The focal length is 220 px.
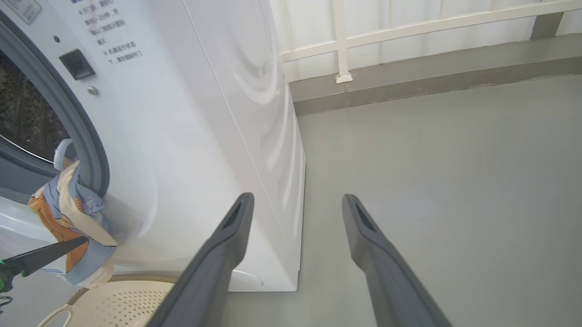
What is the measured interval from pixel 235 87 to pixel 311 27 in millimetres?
661

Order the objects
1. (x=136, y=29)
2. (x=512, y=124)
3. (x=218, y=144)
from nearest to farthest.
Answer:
(x=136, y=29) < (x=218, y=144) < (x=512, y=124)

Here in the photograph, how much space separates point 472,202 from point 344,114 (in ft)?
1.597

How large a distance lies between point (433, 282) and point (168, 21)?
48.3 centimetres

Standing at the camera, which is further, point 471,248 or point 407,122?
point 407,122

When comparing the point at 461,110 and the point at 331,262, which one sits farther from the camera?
the point at 461,110

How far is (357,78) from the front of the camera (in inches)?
34.30

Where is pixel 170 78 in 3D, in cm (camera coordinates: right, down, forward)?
(-8.3, -5.8, 14.9)

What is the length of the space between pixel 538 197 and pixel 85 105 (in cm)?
72.2

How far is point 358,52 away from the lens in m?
0.856

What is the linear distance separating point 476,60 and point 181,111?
3.292ft

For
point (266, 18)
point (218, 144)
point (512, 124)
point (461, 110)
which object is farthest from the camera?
point (461, 110)

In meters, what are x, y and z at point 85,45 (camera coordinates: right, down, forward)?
(-0.138, -0.079, 0.140)

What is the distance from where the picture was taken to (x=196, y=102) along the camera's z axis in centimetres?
16.6

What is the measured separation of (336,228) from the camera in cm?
49.3

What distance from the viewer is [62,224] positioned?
271mm

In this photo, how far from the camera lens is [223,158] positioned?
0.197 metres

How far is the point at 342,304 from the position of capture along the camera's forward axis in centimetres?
37.7

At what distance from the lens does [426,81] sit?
2.488 ft

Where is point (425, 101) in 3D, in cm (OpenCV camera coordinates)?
(45.9, -21.4, 76.0)

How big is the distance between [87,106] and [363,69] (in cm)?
91.7

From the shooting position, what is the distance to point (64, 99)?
0.191 m

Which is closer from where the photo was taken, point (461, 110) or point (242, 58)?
point (242, 58)
